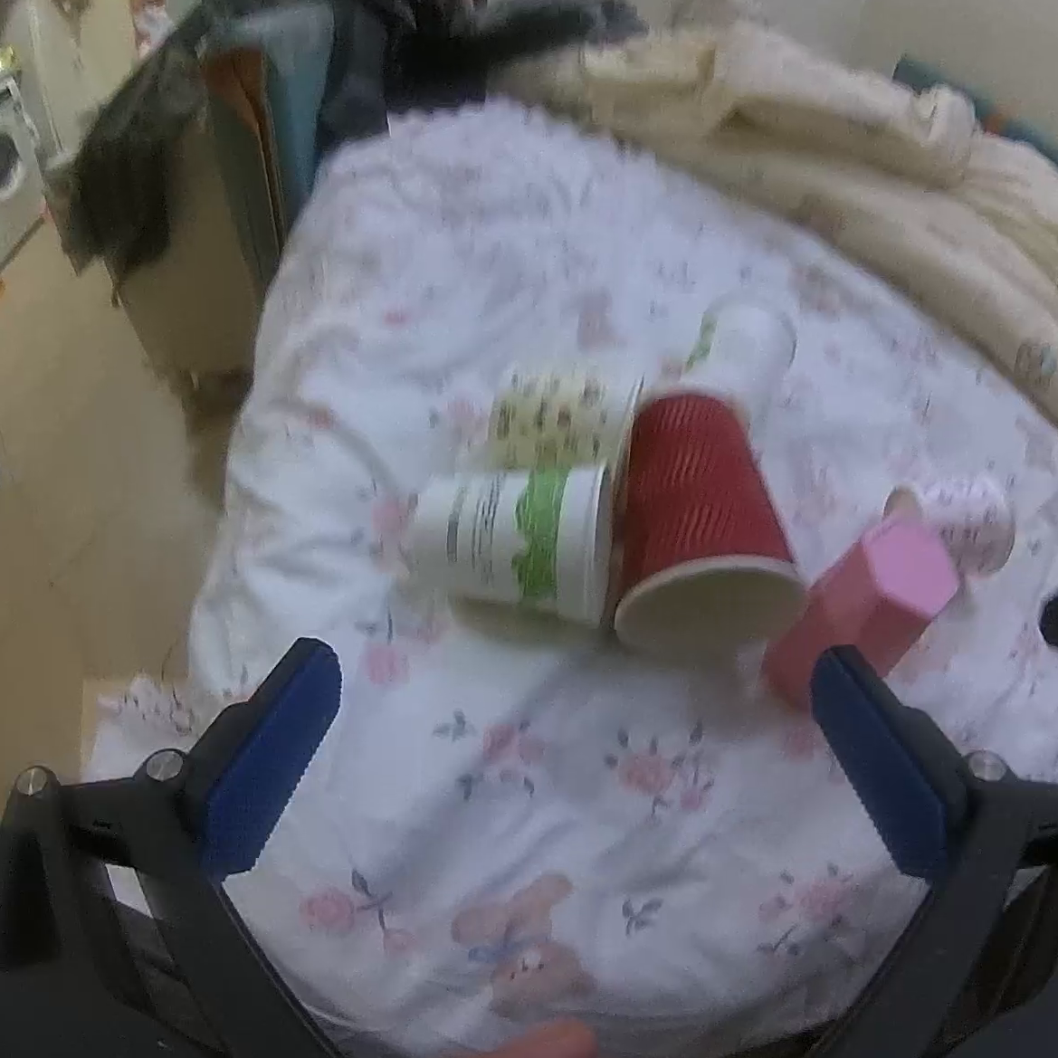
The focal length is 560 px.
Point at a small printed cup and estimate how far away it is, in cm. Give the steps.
Location: (527, 537)
Opposite edges: (507, 603), (510, 471)
Span in the image = √((510 − 507)² + (603 − 471)²) = 132 px
True span ≈ 5.7 cm
Distance from the camera = focal length × true span ÷ span in the image = 560 × 5.7 ÷ 132 = 24.2 cm
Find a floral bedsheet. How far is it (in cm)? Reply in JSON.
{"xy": [532, 823], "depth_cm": 20.1}
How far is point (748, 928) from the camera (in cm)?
16.9
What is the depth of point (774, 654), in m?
0.254
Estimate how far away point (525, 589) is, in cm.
22.7
